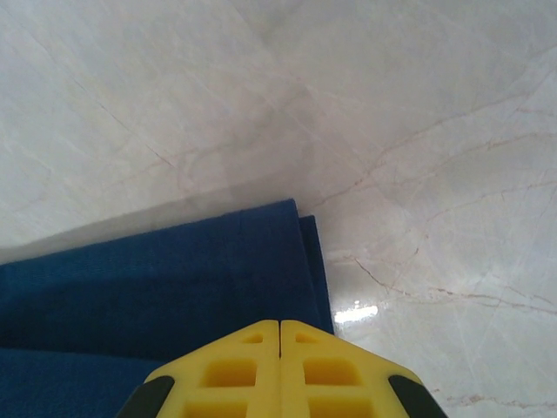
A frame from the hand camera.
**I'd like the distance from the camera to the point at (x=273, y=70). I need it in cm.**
11.7 cm

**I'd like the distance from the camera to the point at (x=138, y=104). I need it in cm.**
11.9 cm

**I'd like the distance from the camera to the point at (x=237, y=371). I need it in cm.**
7.1 cm

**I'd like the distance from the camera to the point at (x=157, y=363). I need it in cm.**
13.1 cm

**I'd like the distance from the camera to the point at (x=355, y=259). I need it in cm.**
13.1 cm

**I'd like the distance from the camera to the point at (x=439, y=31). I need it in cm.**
11.5 cm

